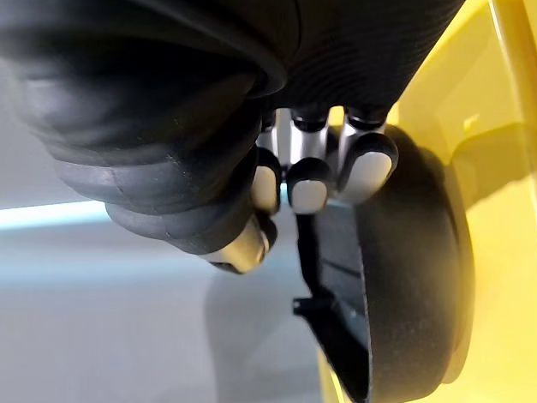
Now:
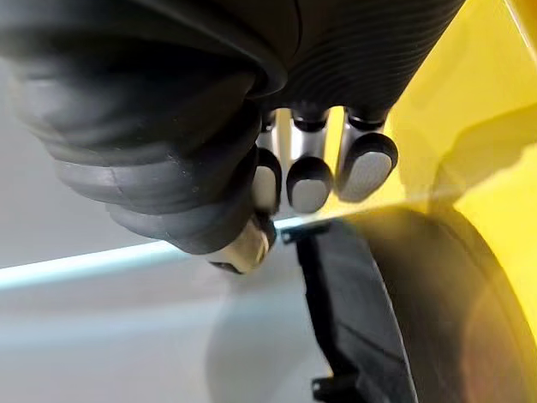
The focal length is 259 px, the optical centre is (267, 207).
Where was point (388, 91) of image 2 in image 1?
on the gripper
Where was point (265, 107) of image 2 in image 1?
on the gripper
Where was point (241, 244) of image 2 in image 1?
on the gripper
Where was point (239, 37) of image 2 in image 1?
on the gripper
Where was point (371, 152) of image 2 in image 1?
on the gripper
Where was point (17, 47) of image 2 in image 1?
on the gripper
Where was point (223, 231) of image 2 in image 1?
on the gripper
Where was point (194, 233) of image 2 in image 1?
on the gripper
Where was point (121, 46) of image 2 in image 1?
on the gripper
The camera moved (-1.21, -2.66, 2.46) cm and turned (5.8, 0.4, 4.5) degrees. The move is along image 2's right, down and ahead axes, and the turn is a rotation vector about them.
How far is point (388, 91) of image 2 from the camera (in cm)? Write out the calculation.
In image 1: it moves with the camera, so can't triangulate
Depth by eye ≈ 8.3 cm
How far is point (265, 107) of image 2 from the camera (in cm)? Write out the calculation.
In image 1: it moves with the camera, so can't triangulate
Depth by eye ≈ 8.4 cm
